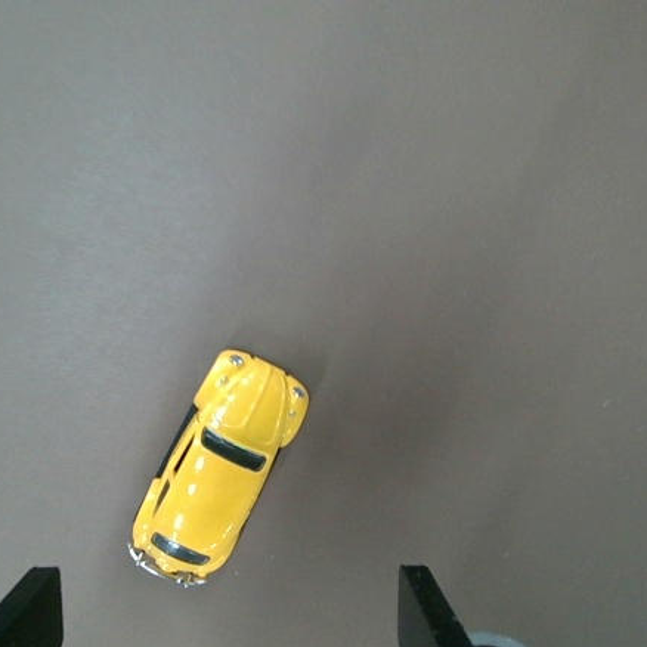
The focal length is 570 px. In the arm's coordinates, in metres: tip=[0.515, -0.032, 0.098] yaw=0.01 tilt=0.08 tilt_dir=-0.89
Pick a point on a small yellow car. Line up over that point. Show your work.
Small yellow car: pixel (244, 417)
Going straight down, the gripper lands at: (233, 481)
Gap right in the picture ≈ 0.005 m
Gap up in the picture ≈ 0.027 m
Picture right, in the arm's axes = (cos(yaw), sin(yaw)) = (cos(0.01), sin(0.01)) = (1.000, 0.010)
Picture up, in the arm's axes = (-sin(yaw), cos(yaw)) = (-0.010, 1.000)
Move = gap right · picture right + gap up · picture up = 0.005 · (1.000, 0.010) + 0.027 · (-0.010, 1.000) = (0.005, 0.027) m
Target = tip + move = (0.515, -0.032) + (0.005, 0.027) = (0.520, -0.005) m
Distance to move = √(0.005² + 0.027²) = 0.027 m
Already lined up (within 0.02 m)? 0.027 ≥ 0.02, so no
